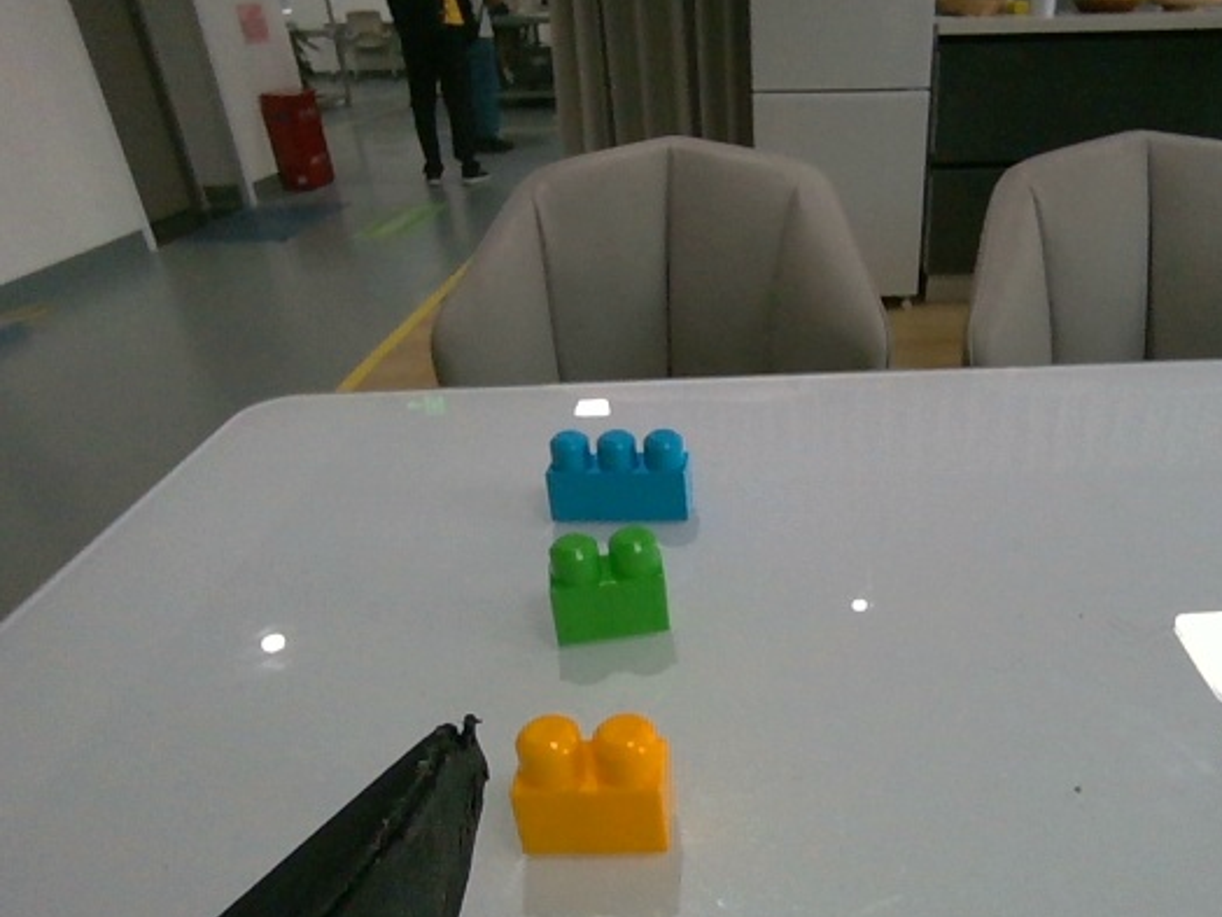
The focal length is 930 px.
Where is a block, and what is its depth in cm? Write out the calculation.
Position in the image: (588, 796)
Opposite edges: (511, 785), (670, 785)
Apparent size = 670 − 511 = 159 px
True size ≈ 6.5 cm
Distance from the camera = focal length × true size ÷ apparent size = 930 × 6.5 ÷ 159 = 38.0 cm
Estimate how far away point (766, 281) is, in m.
0.974
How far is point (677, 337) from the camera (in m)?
1.015
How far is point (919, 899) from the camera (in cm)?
37.7
